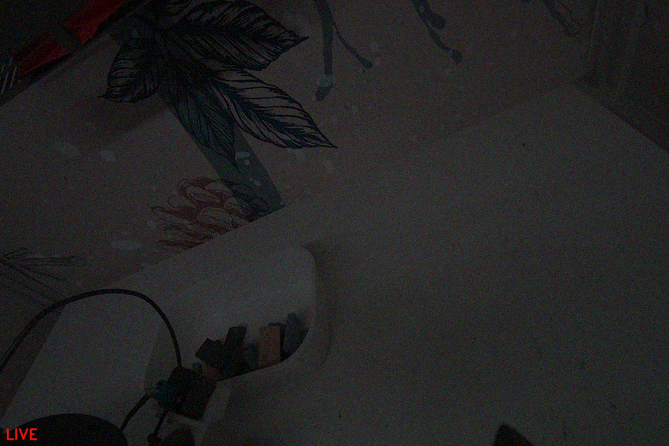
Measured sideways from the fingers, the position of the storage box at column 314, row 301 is 3.3cm to the left.
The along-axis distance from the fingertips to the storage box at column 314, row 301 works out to 23.0cm.
